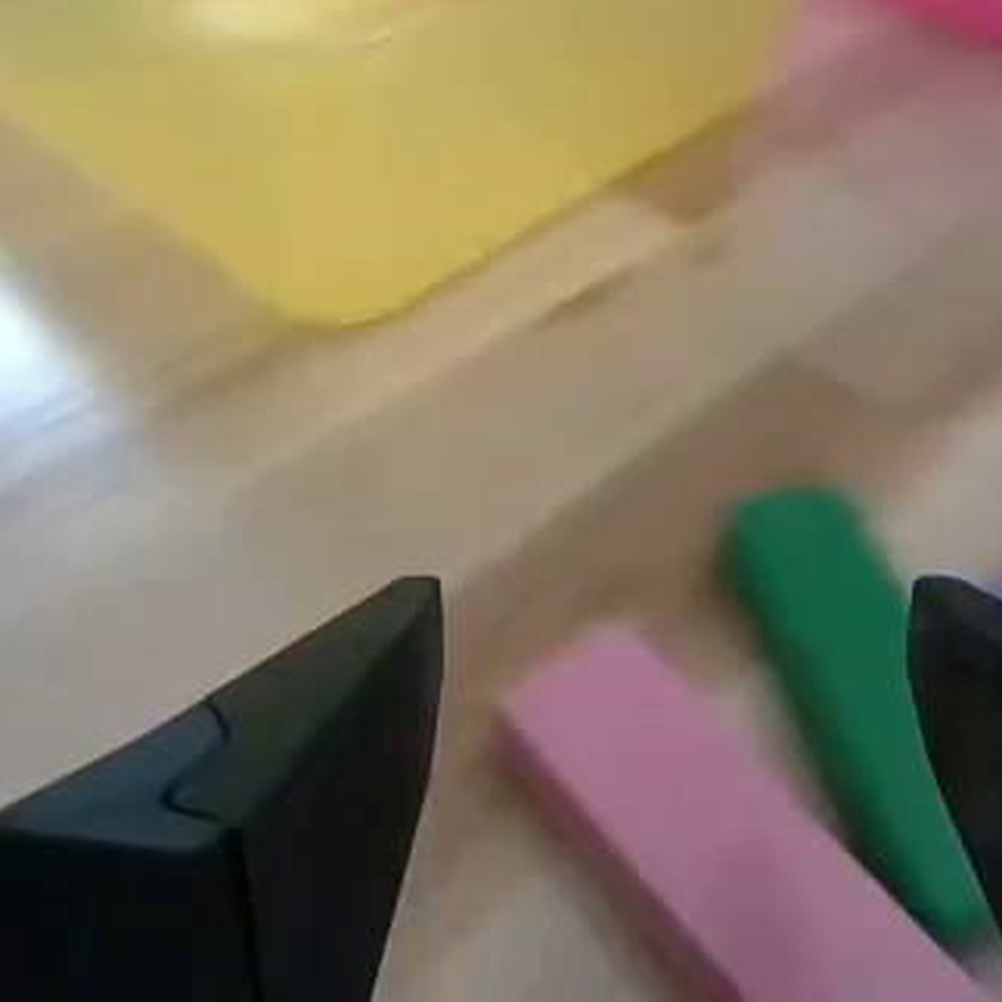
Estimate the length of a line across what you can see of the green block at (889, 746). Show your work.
Real size: about 7.5 cm
Edge pixels: (777, 491), (974, 937)
Size in the image = sqrt((974 - 777)^2 + (937 - 491)^2) = 488 px
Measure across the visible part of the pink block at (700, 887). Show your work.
Real size: about 2.9 cm
Edge pixels: (649, 937), (792, 800)
Size in the image = sqrt((792 - 649)^2 + (937 - 800)^2) = 198 px
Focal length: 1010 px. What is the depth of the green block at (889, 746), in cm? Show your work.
Distance from the camera = focal length * real size / size in the image = 1010 * 7.5 / 488 = 15.5 cm
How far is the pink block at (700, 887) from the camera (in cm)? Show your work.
Distance from the camera = focal length * real size / size in the image = 1010 * 2.9 / 198 = 14.8 cm
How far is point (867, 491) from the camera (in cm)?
19.9
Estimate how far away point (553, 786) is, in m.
0.148
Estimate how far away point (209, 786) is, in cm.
6.2
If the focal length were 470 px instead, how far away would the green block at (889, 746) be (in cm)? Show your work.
Distance from the camera = focal length * real size / size in the image = 470 * 7.5 / 488 = 7.2 cm
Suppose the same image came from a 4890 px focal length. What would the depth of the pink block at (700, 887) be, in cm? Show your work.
Distance from the camera = focal length * real size / size in the image = 4890 * 2.9 / 198 = 71.6 cm
